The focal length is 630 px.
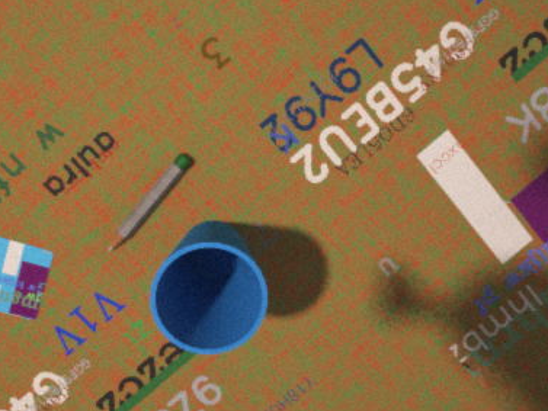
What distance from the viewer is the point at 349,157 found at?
0.46 metres

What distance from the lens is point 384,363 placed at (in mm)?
489

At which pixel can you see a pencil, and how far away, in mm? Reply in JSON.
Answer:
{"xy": [151, 199], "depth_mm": 444}

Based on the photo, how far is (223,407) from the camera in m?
0.48

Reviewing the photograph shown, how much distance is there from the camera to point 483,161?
0.47 m

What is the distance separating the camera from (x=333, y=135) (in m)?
0.46

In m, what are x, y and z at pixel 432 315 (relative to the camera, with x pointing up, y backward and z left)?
(-0.086, -0.485, -0.124)

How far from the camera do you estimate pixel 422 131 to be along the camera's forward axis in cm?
46.0

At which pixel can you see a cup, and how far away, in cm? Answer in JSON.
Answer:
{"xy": [210, 291], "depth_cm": 44.0}

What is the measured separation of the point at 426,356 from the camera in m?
0.49

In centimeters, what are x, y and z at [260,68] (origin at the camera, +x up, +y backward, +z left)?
(9.6, -44.3, 0.9)

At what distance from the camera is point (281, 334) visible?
47.9cm

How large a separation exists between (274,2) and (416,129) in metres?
0.14
